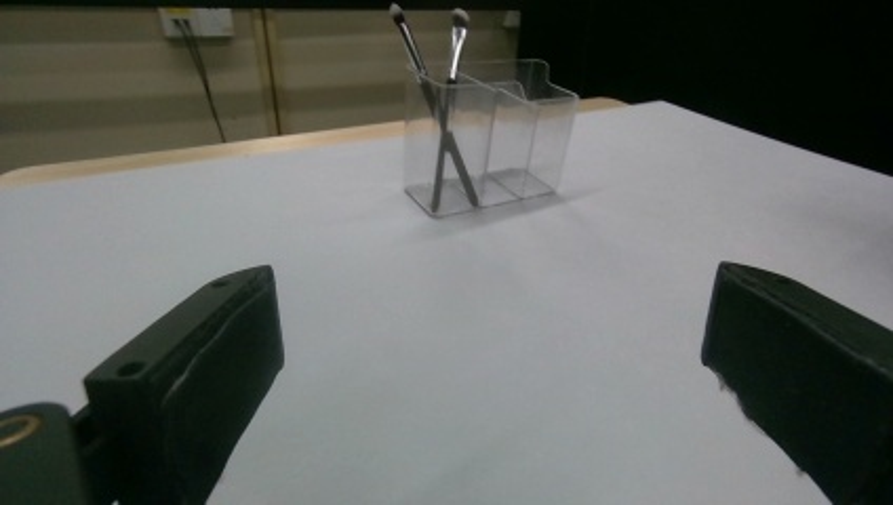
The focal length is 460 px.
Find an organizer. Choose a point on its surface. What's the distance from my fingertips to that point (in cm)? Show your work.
Where the fingertips would meet: at (486, 282), depth ≈ 11.4 cm
Organizer: at (491, 120), depth ≈ 32.5 cm
Ahead = object depth − fingertip depth = 32.5 − 11.4 = 21.1 cm
Right of the fingertips ≈ 2.2 cm
Down from the fingertips ≈ -10.1 cm
Distance = √(ahead² + right² + down²) = √(21.1² + 2.2² + (-10.1)²) = 23.5 cm
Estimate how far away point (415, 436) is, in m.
0.198
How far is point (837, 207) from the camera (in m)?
0.423
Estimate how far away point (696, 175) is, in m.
0.463
